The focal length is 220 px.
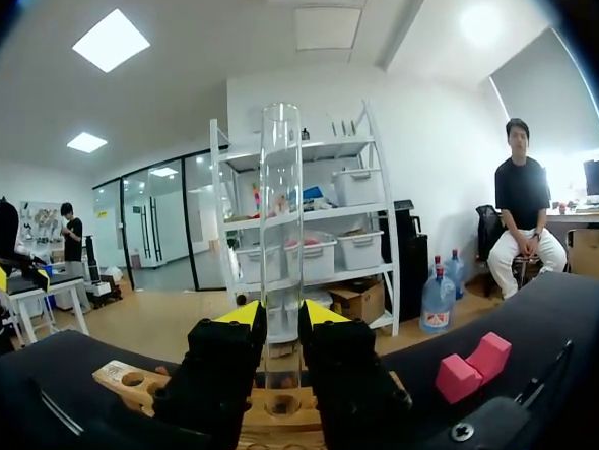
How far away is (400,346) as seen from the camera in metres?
1.19

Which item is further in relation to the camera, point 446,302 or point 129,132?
point 129,132

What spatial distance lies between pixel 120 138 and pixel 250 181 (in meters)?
2.84

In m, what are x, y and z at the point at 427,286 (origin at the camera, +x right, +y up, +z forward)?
(0.943, -0.450, 1.321)

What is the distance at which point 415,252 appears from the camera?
4.889 feet

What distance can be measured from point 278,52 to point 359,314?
2.40m

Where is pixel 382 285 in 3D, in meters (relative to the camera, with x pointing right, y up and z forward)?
(0.605, -0.441, 1.438)

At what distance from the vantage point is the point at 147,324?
6.005 feet

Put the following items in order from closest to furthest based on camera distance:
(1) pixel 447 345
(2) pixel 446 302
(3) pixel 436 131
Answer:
1. (1) pixel 447 345
2. (2) pixel 446 302
3. (3) pixel 436 131

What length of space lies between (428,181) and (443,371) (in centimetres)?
212.1

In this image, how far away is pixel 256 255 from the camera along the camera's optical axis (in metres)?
1.32

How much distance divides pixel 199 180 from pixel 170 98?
148.2 centimetres

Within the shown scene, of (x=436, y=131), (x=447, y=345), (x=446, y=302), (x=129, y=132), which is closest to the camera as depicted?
(x=447, y=345)

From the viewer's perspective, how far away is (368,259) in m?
1.34

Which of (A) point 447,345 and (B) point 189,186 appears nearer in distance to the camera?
(A) point 447,345

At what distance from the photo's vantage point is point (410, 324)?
1.44 m

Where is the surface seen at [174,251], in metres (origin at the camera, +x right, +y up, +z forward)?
(-2.207, -0.472, 3.316)

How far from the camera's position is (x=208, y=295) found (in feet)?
9.76

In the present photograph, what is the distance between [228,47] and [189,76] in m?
0.61

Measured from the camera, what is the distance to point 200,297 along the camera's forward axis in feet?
9.44

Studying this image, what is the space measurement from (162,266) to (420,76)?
4991 millimetres

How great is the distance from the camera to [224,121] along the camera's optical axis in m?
2.77

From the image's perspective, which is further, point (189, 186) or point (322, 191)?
point (189, 186)
